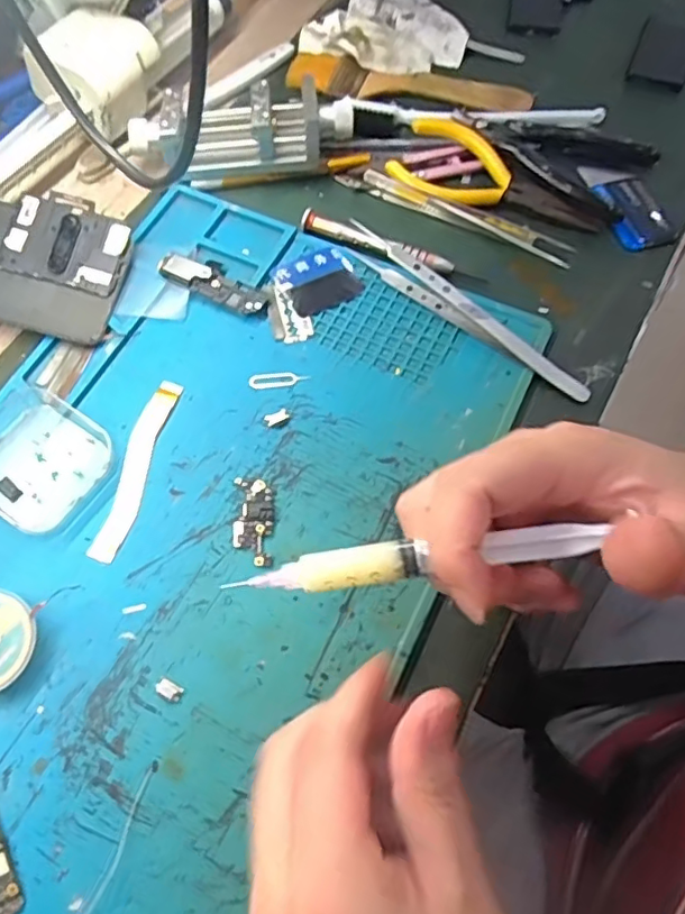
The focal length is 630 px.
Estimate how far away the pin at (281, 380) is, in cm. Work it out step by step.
Endpoints: (248, 382), (307, 377)
True size ~ 3.2 cm
Size in pixels = sqrt((307 - 248)**2 + (382 - 377)**2) = 59 px
Depth = focal length * true size / size in pixels = 630 * 3.2 / 59 = 34.2 cm
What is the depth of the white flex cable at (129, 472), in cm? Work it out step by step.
Endpoints: (167, 382), (101, 564)
True size ~ 9.8 cm
Size in pixels = sqrt((167 - 101)**2 + (564 - 382)**2) = 194 px
Depth = focal length * true size / size in pixels = 630 * 9.8 / 194 = 31.8 cm
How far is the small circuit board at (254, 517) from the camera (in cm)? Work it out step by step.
Endpoints: (259, 478), (255, 567)
True size ~ 4.3 cm
Size in pixels = sqrt((259 - 255)**2 + (567 - 478)**2) = 89 px
Depth = focal length * true size / size in pixels = 630 * 4.3 / 89 = 30.4 cm
